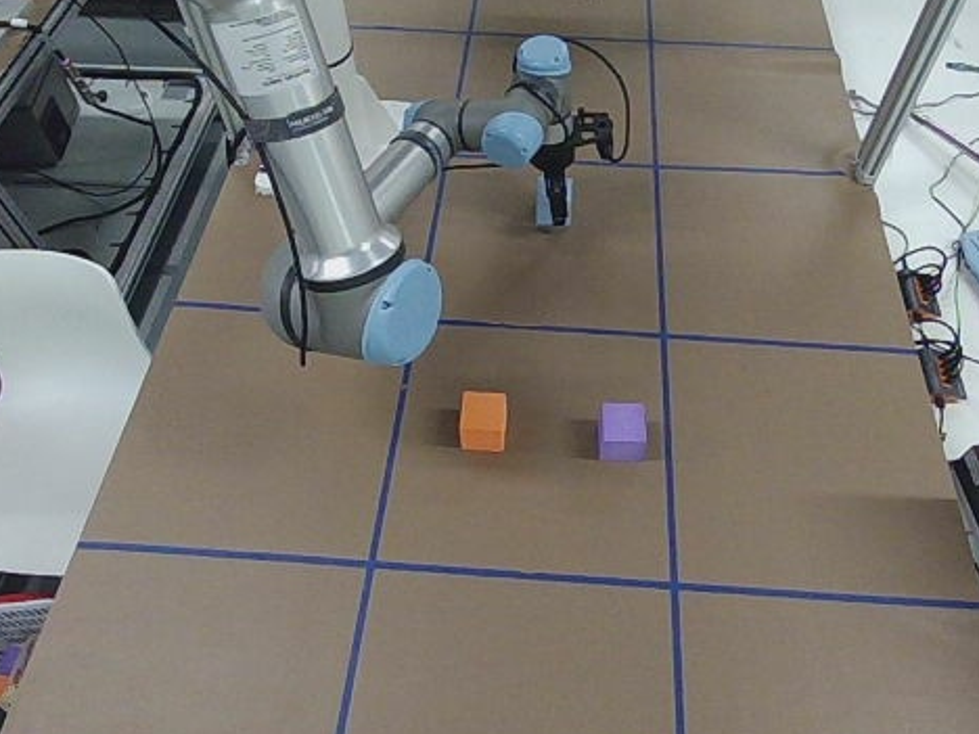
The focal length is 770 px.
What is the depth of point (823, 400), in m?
1.163
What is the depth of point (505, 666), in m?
0.946
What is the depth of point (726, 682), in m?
0.934
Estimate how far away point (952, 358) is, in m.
1.270
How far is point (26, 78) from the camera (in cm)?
170.8
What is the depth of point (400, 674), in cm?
94.1
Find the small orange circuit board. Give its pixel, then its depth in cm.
(921, 291), 137.5 cm
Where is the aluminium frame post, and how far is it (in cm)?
(946, 19), 115.2 cm
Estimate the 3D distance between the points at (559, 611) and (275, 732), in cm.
36.5
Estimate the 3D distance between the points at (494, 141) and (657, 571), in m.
0.615
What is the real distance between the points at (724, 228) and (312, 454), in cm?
79.6
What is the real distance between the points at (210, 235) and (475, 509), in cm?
69.7
